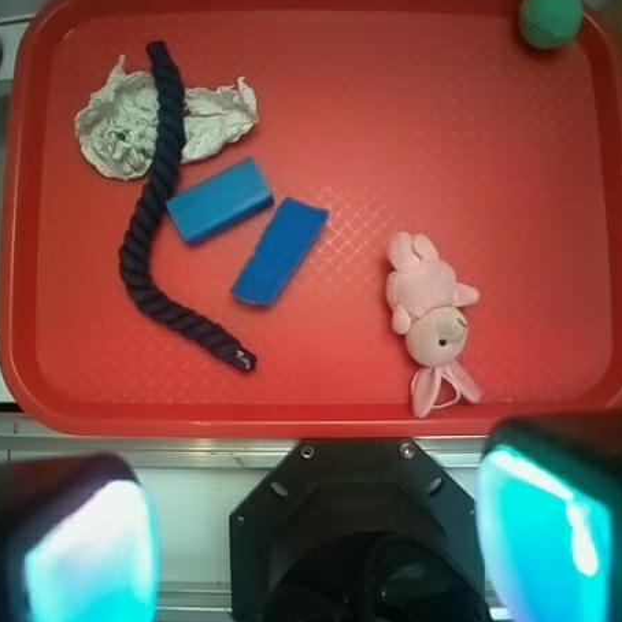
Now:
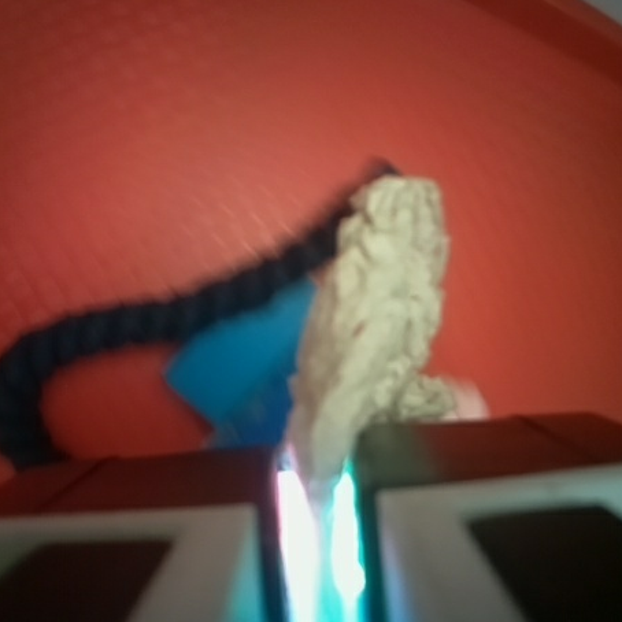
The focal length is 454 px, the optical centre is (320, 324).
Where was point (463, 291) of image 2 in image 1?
[410, 193]
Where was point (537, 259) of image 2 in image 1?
[456, 159]
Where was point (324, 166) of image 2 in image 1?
[300, 151]
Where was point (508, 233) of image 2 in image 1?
[430, 150]
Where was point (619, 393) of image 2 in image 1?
[557, 228]
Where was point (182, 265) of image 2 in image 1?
[239, 229]
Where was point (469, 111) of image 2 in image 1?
[378, 88]
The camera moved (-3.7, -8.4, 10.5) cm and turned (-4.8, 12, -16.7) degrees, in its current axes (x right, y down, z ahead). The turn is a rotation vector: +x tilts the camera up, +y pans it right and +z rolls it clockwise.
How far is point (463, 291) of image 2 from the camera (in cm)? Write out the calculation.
Match in image 1: (410, 193)
Lens distortion: small
Corrected for the turn = (410, 193) rotated by (4.8, -12, 16.7) degrees = (355, 173)
Shift in y = 173 − 291 = -118 px
Pixels from centre = 173 − 324 = -151 px
Depth = (focal length × move down − pixels from centre × move ahead) / shift = (454 × (-8.4) − (-151) × 10.5) / (-118) = (-3813.6 − (-1585.5)) / (-118) = -2228.1 / (-118) = 18.9 cm
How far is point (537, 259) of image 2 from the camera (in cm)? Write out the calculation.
Match in image 1: (456, 159)
Lens distortion: small
Corrected for the turn = (456, 159) rotated by (4.8, -12, 16.7) degrees = (406, 157)
Shift in x = 406 − 537 = -131 px
Pixels from centre = 406 − 320 = 86 px
Depth = (focal length × move right − pixels from centre × move ahead) / shift = (454 × (-3.7) − 86 × 10.5) / (-131) = (-1679.8 − 903) / (-131) = -2582.8 / (-131) = 19.7 cm
